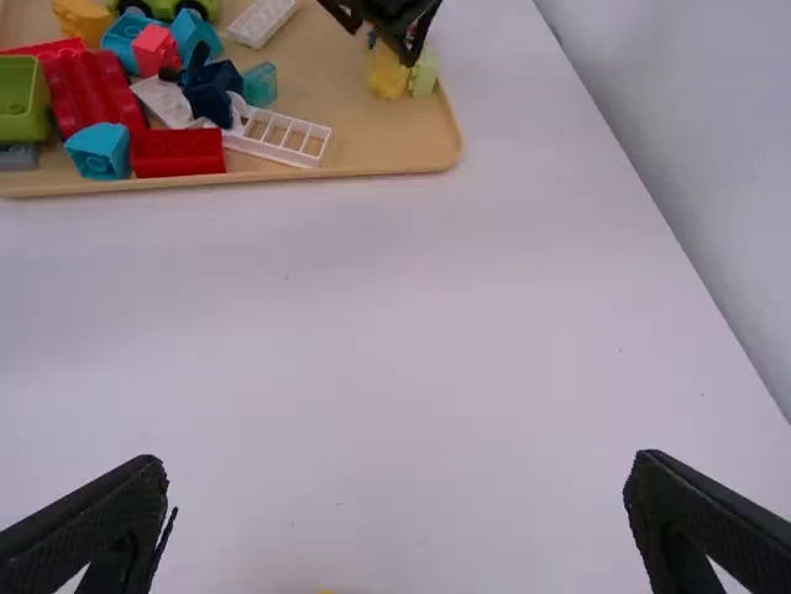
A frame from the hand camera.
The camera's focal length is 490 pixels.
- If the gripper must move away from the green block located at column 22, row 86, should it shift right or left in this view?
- Right.
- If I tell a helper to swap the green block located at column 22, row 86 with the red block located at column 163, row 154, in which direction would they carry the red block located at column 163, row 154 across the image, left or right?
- Left.
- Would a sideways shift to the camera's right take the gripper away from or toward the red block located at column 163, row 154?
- Away from.
